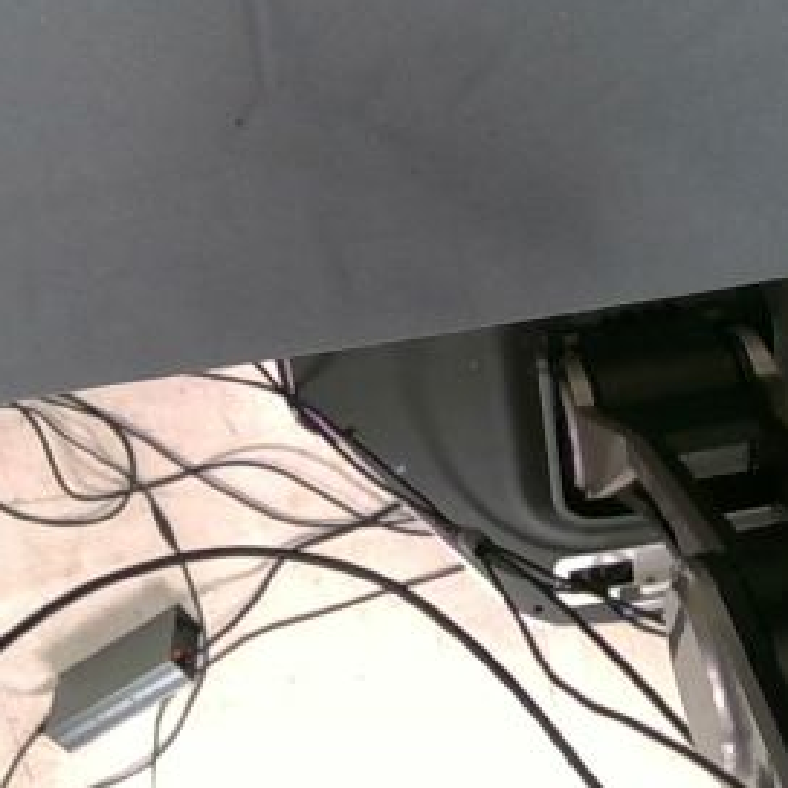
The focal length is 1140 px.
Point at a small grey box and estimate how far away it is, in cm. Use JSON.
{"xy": [128, 676], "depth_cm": 164.5}
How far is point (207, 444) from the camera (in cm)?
149.5
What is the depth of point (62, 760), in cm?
177.1
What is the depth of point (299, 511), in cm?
154.0
